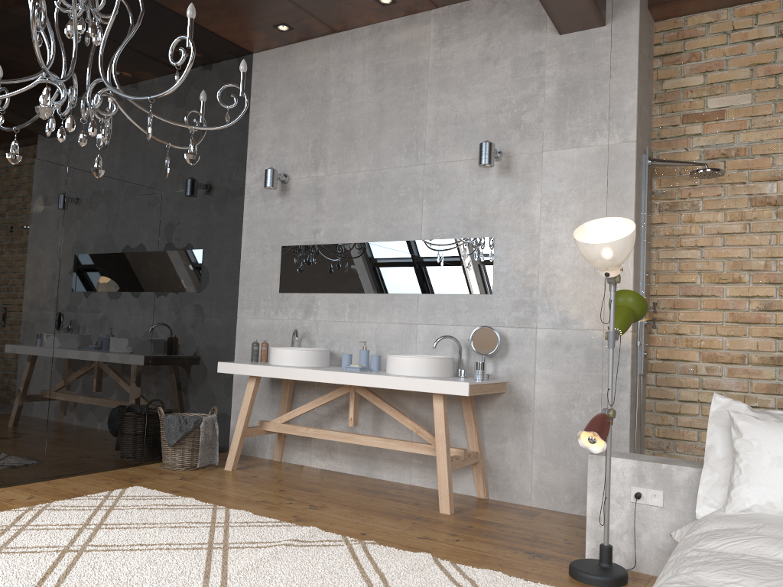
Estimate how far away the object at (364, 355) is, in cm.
474.4
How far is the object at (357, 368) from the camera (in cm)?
460.5
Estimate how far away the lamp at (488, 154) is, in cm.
440.9
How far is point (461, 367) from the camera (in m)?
4.35
